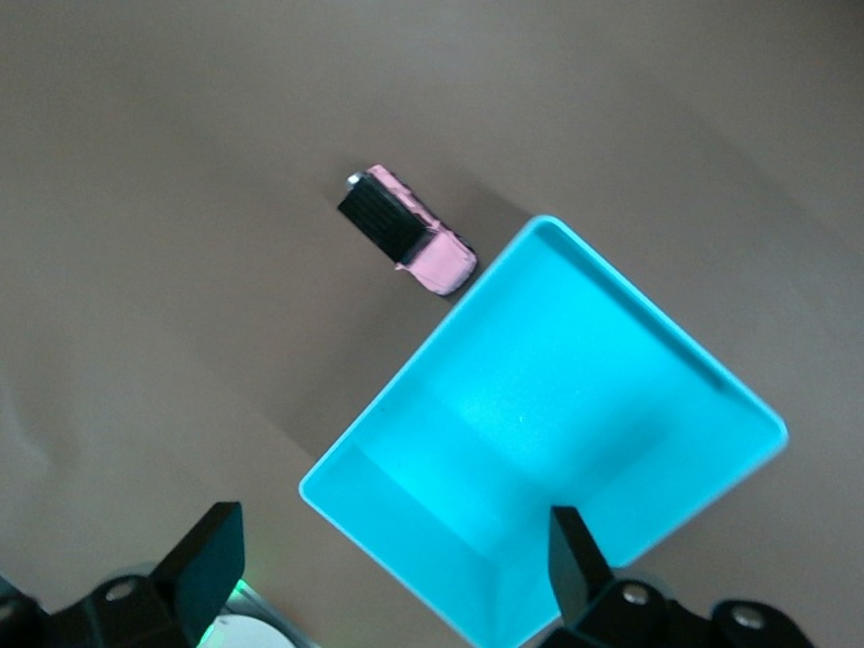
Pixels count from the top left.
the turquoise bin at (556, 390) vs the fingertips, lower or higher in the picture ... Higher.
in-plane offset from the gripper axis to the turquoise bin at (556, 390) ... 12.1 cm right; 3.3 cm down.
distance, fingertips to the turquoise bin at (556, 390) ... 32.4 cm.
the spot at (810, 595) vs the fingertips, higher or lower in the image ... Lower.
